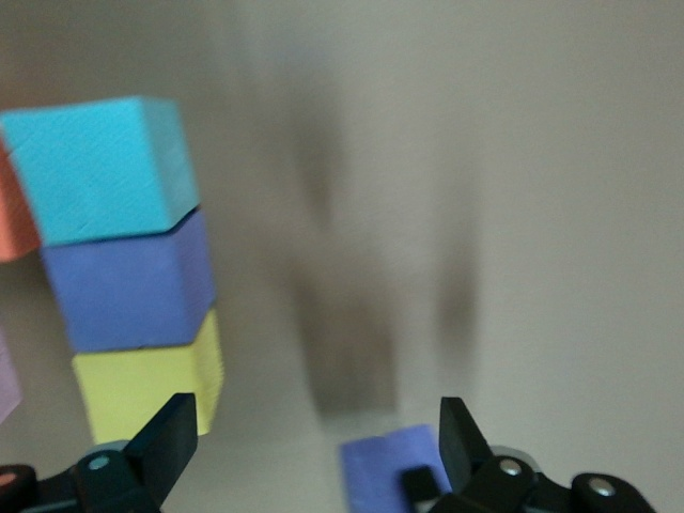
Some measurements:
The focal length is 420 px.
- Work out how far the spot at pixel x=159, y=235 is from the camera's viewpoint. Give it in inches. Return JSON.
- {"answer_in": 7.9}
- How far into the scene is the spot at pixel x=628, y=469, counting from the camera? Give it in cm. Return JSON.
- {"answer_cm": 37.3}
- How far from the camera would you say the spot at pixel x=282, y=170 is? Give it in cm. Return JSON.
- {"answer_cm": 25.0}
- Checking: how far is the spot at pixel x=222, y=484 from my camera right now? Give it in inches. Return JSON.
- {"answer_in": 12.9}
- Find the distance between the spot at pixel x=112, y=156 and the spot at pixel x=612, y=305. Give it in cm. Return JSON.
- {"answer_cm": 33.9}
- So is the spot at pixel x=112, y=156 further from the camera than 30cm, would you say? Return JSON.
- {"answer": false}
